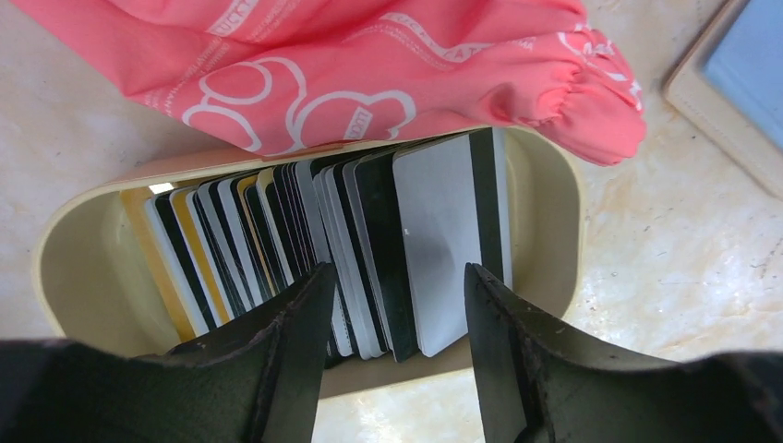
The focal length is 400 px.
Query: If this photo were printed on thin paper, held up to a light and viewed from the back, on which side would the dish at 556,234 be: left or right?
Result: Left
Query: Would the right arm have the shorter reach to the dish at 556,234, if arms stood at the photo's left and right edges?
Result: Yes
